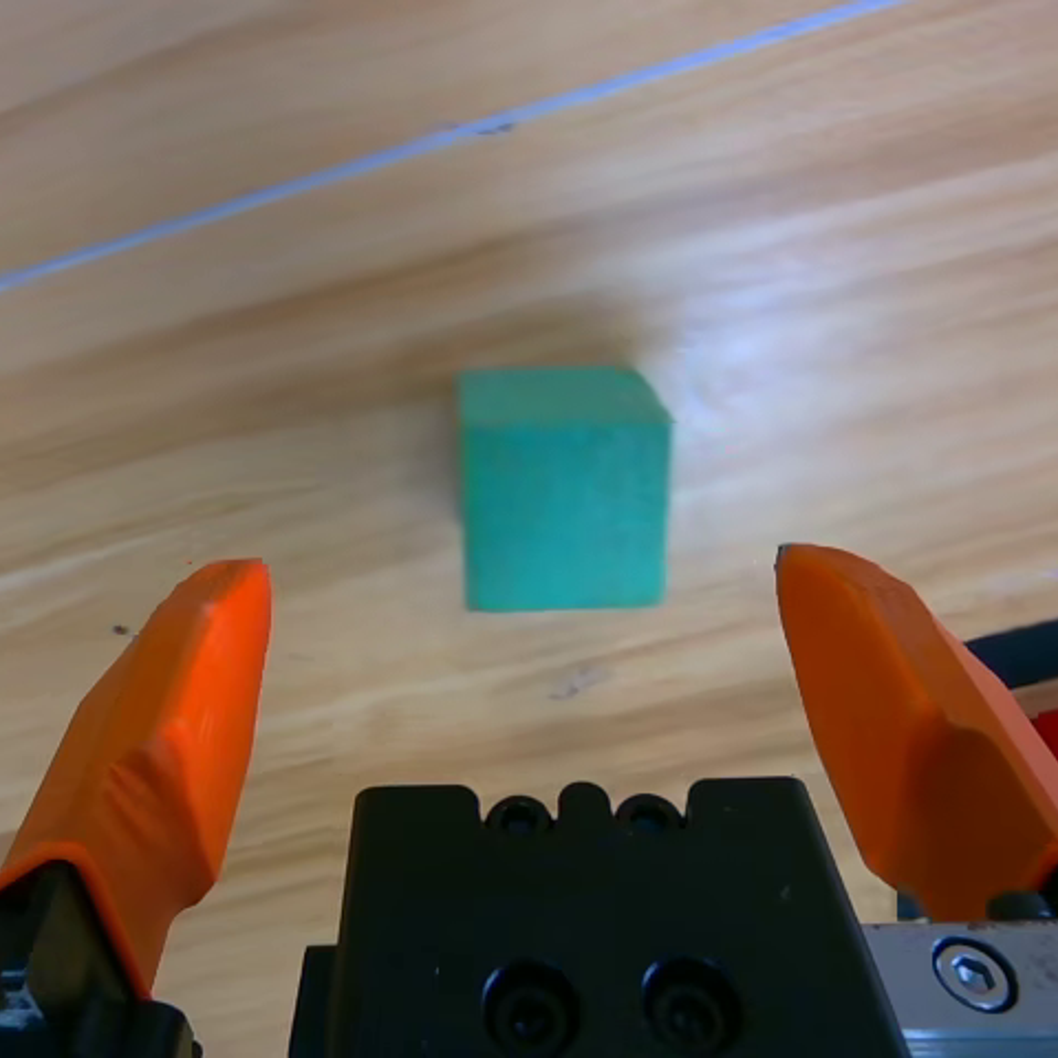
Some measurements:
The green cube — how wide is it in reality? Round it. Around 0.04 m
Along the viewing direction, how far away is the green cube? Round it. Around 0.16 m
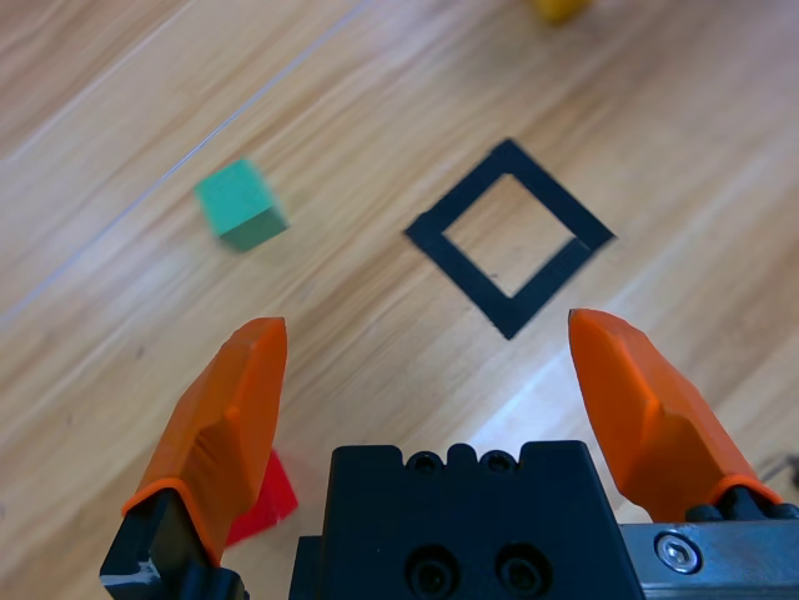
The black tape square — how wide is it in reality? Round it. Around 0.10 m
Along the viewing direction, how far away is the black tape square? Round it. Around 0.32 m
